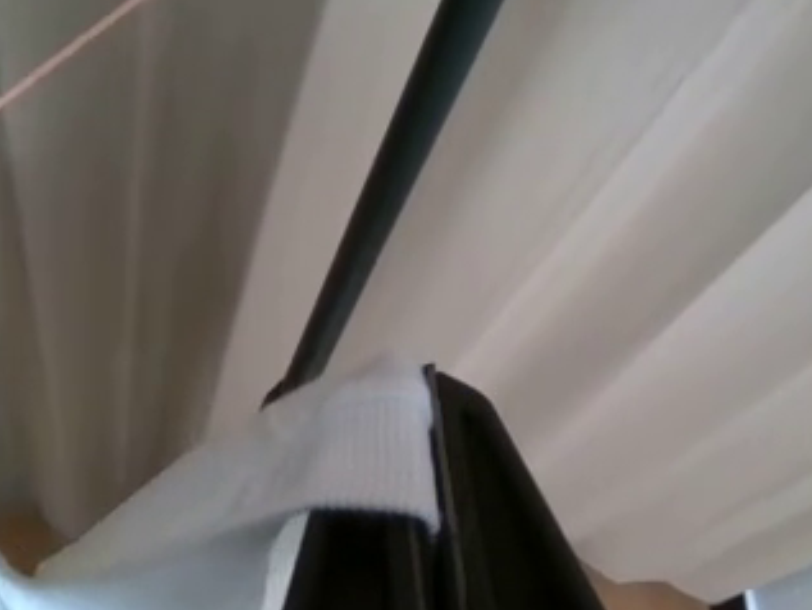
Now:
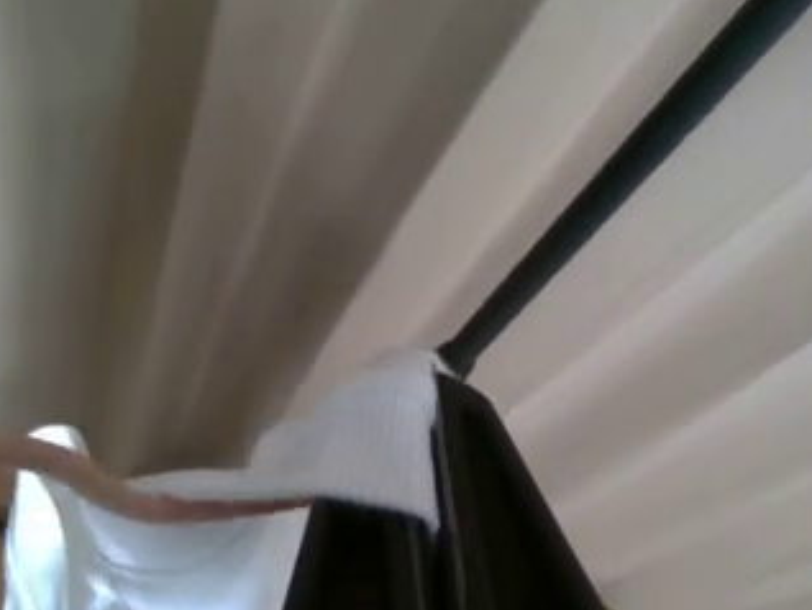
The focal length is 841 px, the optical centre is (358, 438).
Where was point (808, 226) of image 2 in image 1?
[674, 179]
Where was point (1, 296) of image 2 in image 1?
out of view
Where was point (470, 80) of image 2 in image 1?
[284, 93]
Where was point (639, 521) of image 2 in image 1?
[590, 482]
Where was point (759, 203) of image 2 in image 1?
[609, 169]
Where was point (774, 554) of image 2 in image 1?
[732, 493]
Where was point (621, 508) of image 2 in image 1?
[568, 473]
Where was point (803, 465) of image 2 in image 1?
[734, 407]
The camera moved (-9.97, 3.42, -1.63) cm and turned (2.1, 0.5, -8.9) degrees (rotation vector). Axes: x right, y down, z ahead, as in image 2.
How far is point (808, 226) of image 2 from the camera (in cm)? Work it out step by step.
Same point in image 1: (674, 179)
Lens distortion: small
Corrected for the turn = (674, 179) rotated by (-2.1, -0.5, 8.9) degrees = (696, 264)
Parallax in x = 696 − 808 = -112 px
Pixels from centre = 696 − 358 = 338 px
Depth = (focal length × move right − pixels from centre × move ahead) ÷ parallax = (841 × (-9.97) − 338 × (-1.63)) ÷ (-112) = (-8384.77 − (-550.94)) ÷ (-112) = -7833.83 ÷ (-112) = 69.9 cm
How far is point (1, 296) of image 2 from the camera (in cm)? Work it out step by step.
Same point in image 1: out of view, so can't triangulate
Depth ≈ 87.1 cm
